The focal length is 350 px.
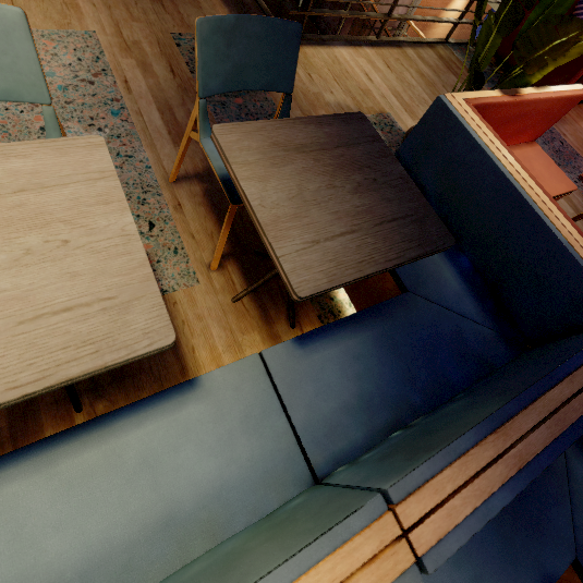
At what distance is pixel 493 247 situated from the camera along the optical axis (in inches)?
61.4

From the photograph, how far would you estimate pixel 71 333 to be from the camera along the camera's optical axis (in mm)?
699

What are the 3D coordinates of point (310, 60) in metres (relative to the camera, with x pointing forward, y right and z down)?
(2.82, 0.15, -1.91)

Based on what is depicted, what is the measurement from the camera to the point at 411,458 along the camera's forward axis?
86 centimetres

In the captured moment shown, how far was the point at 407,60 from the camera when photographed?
131 inches

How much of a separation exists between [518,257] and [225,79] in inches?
55.3

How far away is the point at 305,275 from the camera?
95cm

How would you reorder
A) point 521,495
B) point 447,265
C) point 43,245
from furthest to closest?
point 447,265
point 521,495
point 43,245

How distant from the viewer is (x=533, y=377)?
1044 millimetres

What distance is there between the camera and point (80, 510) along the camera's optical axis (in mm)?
840

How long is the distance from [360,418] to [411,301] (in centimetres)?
55

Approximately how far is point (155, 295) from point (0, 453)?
96 cm

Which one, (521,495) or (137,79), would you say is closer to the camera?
(521,495)

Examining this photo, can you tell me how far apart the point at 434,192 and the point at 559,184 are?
1.14 m

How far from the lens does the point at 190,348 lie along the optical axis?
5.01 feet

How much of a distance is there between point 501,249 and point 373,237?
775 millimetres

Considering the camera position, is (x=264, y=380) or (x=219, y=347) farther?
(x=219, y=347)

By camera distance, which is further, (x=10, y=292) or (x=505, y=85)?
(x=505, y=85)

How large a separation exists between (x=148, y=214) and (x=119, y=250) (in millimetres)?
1033

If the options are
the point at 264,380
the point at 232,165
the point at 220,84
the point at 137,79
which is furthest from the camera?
the point at 137,79

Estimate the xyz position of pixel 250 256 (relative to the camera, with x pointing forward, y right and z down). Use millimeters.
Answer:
(1829, -224, -187)

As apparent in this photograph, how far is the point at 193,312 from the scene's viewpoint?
1.60 m

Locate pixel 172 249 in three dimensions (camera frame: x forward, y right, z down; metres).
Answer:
(1.70, -0.60, -0.21)
